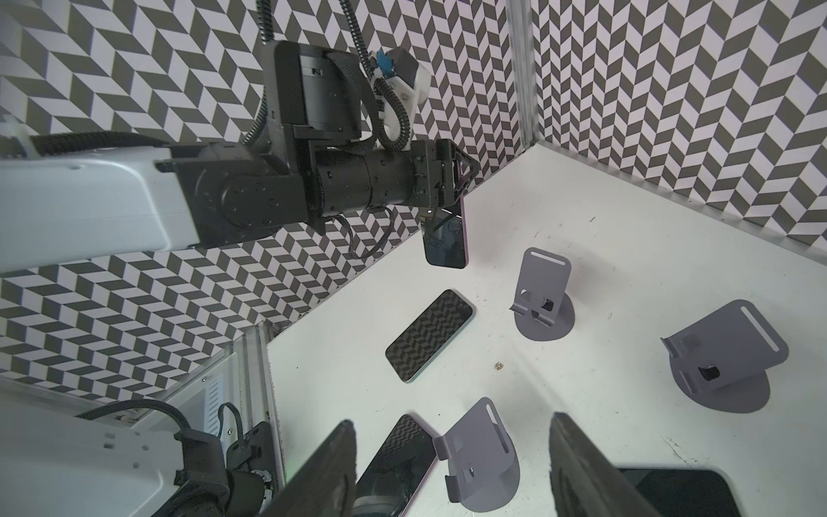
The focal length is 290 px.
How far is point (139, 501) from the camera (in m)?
0.278
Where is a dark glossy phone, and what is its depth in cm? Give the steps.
Position in the image: (444, 241)
Edge pixels: (422, 239), (465, 234)
Span in the image = sqrt((465 - 422)**2 + (239 - 234)**2) = 43 px
Physical span ~ 6.1 cm
Depth = focal length * physical span / span in the image = 290 * 6.1 / 43 = 41.1 cm
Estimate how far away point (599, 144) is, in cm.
54.4
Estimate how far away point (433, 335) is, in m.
0.456
